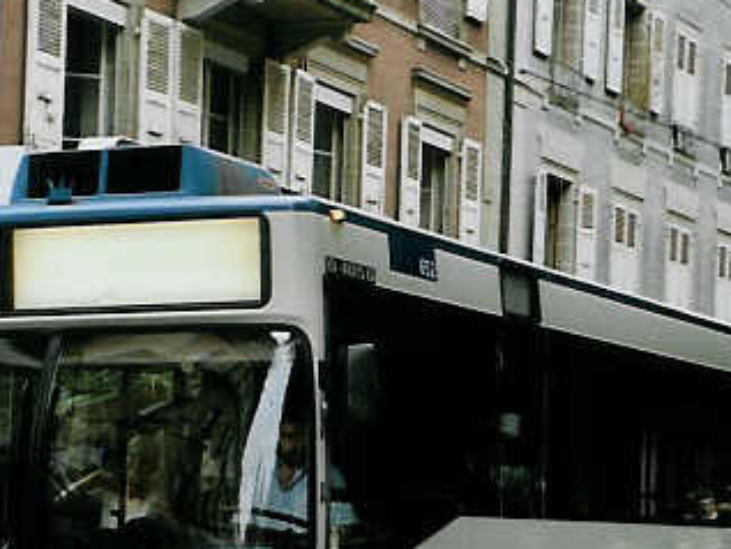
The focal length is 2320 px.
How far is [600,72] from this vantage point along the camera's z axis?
34388 millimetres

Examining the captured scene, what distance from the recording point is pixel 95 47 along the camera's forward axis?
22.6 metres

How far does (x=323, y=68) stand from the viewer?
2644cm

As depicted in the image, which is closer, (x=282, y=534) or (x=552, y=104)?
(x=282, y=534)

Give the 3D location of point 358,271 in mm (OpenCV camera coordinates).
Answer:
(-28, -14, 9742)

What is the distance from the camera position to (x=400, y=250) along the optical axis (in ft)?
33.4

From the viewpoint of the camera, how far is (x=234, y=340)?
9.33 metres

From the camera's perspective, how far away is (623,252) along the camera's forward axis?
35.5 metres

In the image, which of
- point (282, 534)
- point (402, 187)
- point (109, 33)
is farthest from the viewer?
point (402, 187)

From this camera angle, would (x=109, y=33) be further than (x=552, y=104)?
No

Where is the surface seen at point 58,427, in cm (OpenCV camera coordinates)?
(-124, 62, 942)

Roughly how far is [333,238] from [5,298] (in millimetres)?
1391

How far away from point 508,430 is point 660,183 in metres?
26.1

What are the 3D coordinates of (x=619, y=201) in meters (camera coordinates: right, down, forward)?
(3.86, -1.11, 35.33)

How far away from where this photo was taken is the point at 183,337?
30.8ft

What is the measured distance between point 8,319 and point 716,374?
19.6 feet

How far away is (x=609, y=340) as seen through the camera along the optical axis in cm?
1262

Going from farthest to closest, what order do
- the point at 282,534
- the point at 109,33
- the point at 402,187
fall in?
the point at 402,187, the point at 109,33, the point at 282,534

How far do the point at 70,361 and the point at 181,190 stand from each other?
3.07ft

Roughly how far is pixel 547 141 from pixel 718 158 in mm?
7923

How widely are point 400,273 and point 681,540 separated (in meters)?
4.23

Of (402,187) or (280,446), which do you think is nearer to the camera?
(280,446)

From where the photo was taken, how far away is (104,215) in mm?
9631
